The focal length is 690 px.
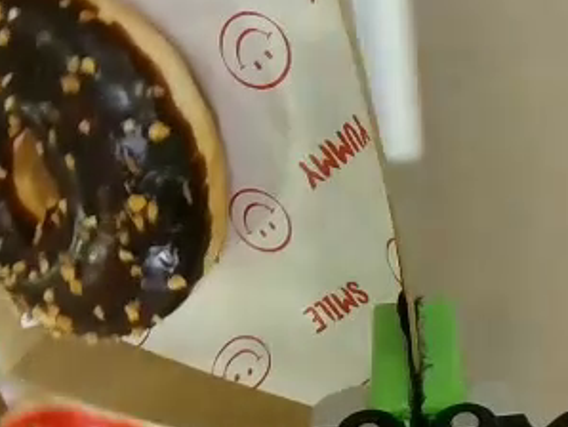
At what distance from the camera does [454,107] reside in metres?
0.243

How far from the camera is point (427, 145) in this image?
0.248 meters

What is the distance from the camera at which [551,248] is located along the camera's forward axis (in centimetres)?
27.4

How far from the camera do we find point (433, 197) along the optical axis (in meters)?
0.257

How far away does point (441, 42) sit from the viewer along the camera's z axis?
231mm

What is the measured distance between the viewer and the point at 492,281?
0.277m

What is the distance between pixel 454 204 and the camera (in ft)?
0.852

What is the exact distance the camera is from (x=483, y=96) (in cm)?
24.1
